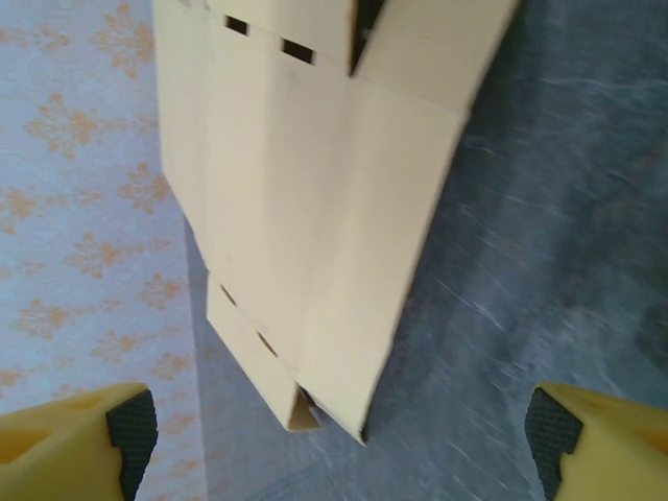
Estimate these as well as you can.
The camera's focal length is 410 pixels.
measured distance the surface at (171, 253) to the paper box at (314, 199): 15 inches
the paper box at (314, 199) or the surface at (126, 176) farther away: The surface at (126, 176)
the surface at (135, 103) depth value: 15 inches
which farther the surface at (510, 196) or the surface at (171, 253): The surface at (171, 253)
distance camera to the surface at (437, 106): 4 inches
sensor-to-surface at (451, 355) distance: 6 inches
